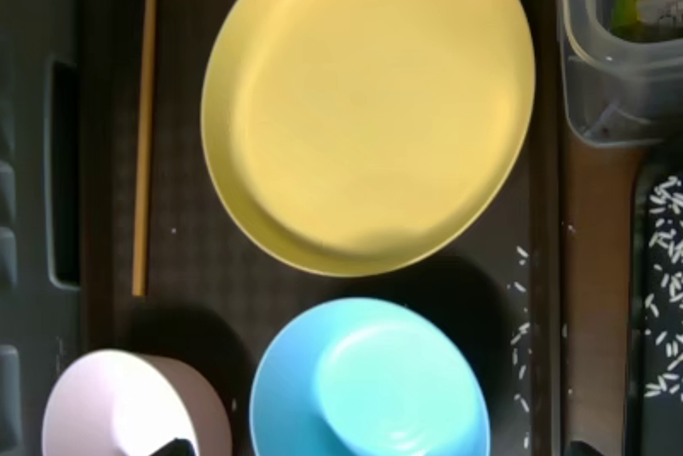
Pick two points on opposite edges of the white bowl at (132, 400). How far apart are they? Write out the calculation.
True size ≈ 11.4 cm
Edges: (44, 432), (228, 425)
Apparent size = √((228 - 44)² + (432 - 425)²) = 184 px
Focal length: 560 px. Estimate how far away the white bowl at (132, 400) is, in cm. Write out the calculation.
Depth = focal length · true size / apparent size = 560 · 11.4 / 184 = 34.7 cm
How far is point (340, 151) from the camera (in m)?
0.308
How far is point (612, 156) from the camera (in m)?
0.257
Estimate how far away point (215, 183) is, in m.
0.316
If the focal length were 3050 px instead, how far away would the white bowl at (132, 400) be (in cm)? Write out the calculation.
Depth = focal length · true size / apparent size = 3050 · 11.4 / 184 = 189.0 cm
